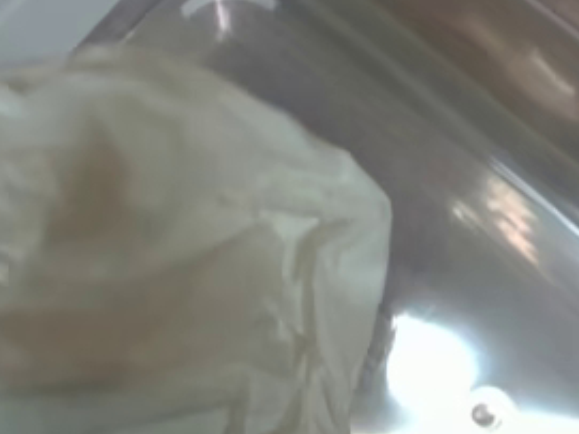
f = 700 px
Question: How much farther from the viewer is point (178, 3) than point (577, 43)?
Answer: 3.5 inches.

Question: Please report the distance between the lens and point (498, 411).
Answer: 10.7 inches.

Question: What distance is there between point (498, 411) and point (548, 165)?
Answer: 3.9 inches.

